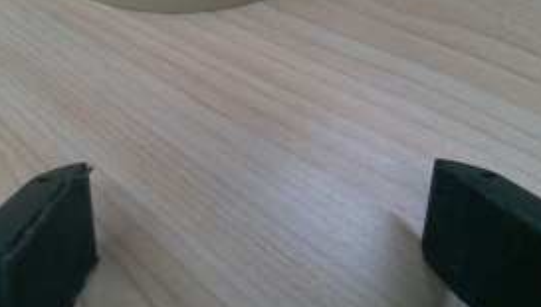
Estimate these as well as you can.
<question>Based on this photo, what's the distance between the spot at pixel [444, 214] and the spot at pixel [512, 224] (cm)?</question>
<answer>approximately 1.6 cm</answer>
<question>Tell me the distance from the camera to the spot at pixel [444, 214]. In cm, please.</question>
<answer>approximately 8.6 cm</answer>
<question>Now determine: the spot at pixel [389, 290] or the spot at pixel [512, 224], which is farther from the camera?</question>
<answer>the spot at pixel [389, 290]</answer>
